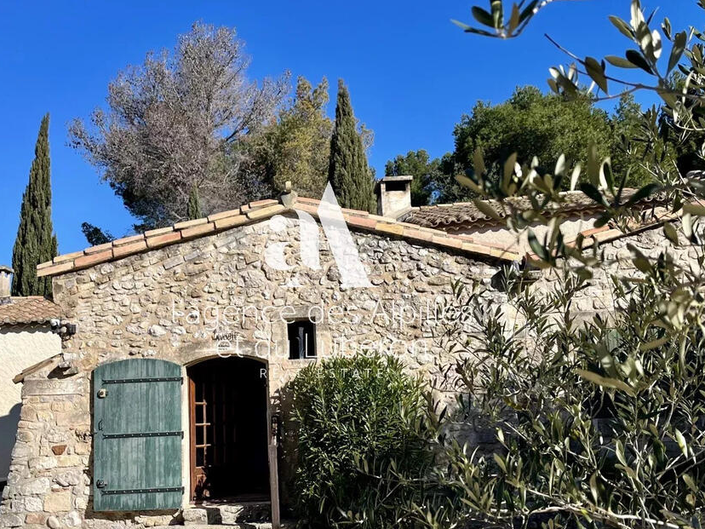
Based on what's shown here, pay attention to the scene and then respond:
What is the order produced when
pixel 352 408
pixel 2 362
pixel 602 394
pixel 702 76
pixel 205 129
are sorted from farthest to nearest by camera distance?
pixel 205 129, pixel 2 362, pixel 352 408, pixel 602 394, pixel 702 76

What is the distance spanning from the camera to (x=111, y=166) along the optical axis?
20362mm

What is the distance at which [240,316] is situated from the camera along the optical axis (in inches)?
316

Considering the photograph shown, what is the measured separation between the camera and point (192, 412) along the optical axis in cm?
836

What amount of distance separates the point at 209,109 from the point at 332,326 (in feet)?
45.8

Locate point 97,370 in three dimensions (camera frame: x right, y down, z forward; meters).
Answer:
(-2.81, 1.16, 7.87)

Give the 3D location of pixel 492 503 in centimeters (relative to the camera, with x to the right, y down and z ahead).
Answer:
(44, 75, 230)

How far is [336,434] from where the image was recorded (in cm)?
712

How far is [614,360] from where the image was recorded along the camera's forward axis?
1.54 meters

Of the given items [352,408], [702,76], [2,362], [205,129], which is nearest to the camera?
[702,76]

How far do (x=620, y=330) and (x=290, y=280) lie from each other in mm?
5699

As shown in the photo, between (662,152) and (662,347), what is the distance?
0.71 meters

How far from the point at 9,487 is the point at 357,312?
164 inches

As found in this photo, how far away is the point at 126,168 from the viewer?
65.5 ft

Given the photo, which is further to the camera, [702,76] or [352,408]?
[352,408]

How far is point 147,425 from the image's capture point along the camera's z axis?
7746 mm

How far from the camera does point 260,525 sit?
7.24 meters

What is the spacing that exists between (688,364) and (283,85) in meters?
20.5

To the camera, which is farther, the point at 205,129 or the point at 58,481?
the point at 205,129

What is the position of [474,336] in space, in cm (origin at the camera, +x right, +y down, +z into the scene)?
(55, 33, 328)

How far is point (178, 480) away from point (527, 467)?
5.86 metres

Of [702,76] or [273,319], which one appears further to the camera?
[273,319]

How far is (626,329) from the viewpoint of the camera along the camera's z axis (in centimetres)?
266
